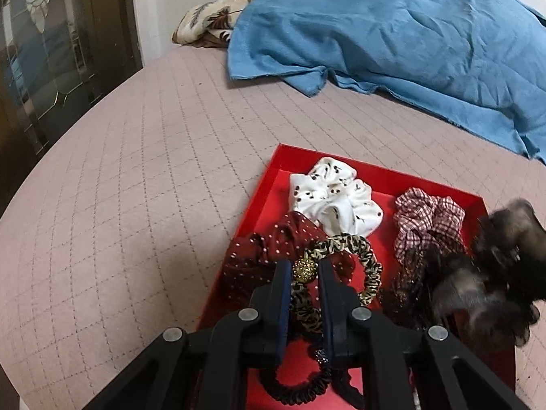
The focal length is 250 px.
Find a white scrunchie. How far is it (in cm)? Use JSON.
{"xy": [335, 199], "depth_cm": 18.0}
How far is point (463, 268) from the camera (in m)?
0.133
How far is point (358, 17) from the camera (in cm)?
38.2
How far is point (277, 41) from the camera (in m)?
0.415
